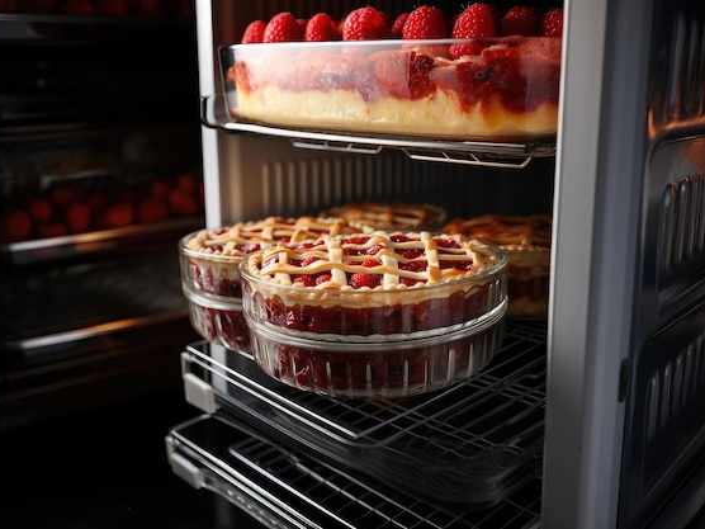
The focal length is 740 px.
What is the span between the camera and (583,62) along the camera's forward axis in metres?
0.54

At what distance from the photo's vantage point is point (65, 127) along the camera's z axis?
157cm

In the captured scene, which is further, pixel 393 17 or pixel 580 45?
pixel 393 17

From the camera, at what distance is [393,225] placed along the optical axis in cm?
109

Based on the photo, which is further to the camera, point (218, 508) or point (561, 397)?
point (218, 508)

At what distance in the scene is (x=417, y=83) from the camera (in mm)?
713

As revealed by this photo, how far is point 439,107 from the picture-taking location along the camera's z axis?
712mm

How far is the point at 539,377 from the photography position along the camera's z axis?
2.92 feet

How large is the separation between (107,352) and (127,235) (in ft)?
0.88

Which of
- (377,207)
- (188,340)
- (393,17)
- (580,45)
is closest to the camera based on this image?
(580,45)

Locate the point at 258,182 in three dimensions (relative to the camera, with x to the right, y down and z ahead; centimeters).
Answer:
(-13, -12, 105)

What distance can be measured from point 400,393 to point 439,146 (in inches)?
9.5

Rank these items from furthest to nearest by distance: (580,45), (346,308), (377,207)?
(377,207) → (346,308) → (580,45)

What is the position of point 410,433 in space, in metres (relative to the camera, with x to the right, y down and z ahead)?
(0.06, 0.17, 0.75)

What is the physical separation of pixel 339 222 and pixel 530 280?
10.5 inches

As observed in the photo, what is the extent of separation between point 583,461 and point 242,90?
22.3 inches

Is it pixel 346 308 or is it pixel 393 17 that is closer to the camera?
pixel 346 308

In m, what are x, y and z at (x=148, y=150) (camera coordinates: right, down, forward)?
(-0.46, -0.26, 1.68)

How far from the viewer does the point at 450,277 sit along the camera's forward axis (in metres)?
0.72

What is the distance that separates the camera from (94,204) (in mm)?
1719

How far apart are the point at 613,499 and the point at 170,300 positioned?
1388mm

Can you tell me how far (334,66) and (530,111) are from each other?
22 cm

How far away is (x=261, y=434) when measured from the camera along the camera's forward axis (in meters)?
0.98
